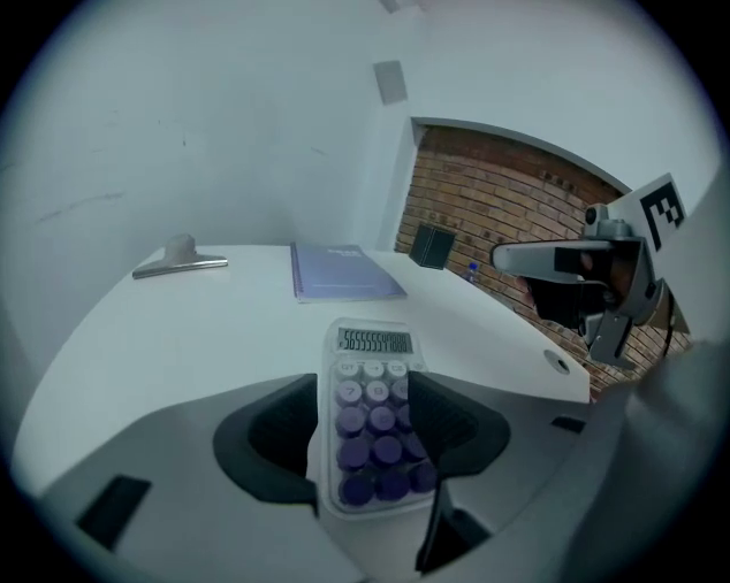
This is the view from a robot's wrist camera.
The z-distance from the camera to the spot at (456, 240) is 1.003 meters.
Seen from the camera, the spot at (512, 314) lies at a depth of 0.379 meters.
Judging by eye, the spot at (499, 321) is 0.333 meters from the camera.
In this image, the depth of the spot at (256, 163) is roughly 0.476 meters.
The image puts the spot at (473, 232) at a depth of 0.929 meters.
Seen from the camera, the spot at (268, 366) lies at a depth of 0.157 meters.
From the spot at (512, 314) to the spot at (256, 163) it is 0.939 meters.
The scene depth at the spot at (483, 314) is 0.343 meters.
